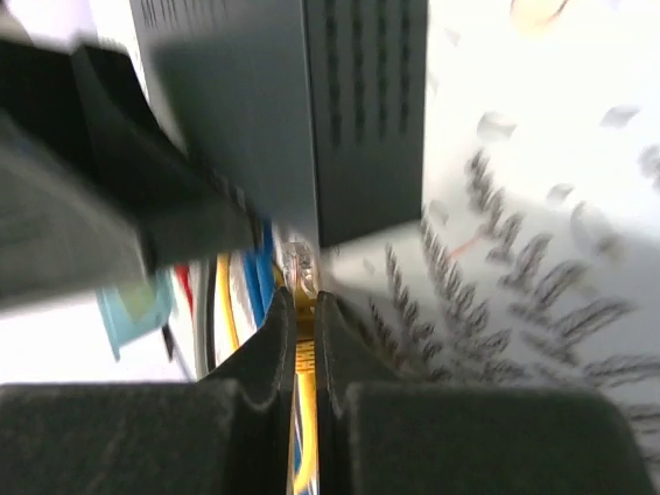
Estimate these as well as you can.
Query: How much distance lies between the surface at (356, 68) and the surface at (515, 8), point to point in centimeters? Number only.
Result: 2.7
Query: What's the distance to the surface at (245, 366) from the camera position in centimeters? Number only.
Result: 8.5
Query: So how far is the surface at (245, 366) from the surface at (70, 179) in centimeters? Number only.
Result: 7.0
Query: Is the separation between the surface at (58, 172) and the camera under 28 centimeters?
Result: Yes.
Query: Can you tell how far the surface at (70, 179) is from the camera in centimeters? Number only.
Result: 11.4
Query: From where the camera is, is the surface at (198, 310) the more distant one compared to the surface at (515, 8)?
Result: Yes.
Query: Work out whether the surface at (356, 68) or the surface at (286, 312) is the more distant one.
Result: surface at (286, 312)
